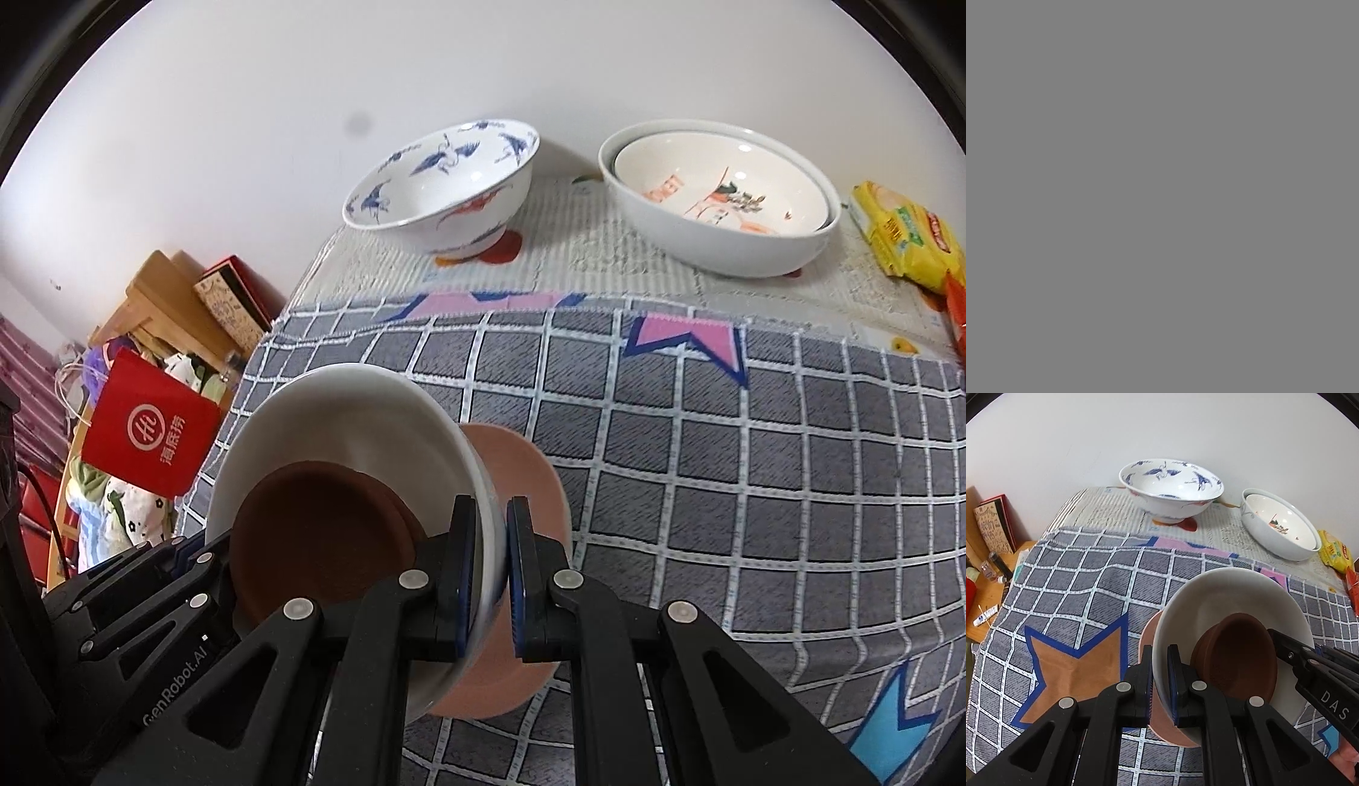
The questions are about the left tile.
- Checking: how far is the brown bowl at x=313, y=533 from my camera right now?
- 114 mm
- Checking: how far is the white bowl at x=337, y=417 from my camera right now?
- 136 mm
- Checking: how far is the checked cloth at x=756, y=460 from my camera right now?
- 167 mm
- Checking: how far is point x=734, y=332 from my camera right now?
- 193 mm
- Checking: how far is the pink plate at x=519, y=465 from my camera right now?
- 165 mm
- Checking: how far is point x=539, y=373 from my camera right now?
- 224 mm
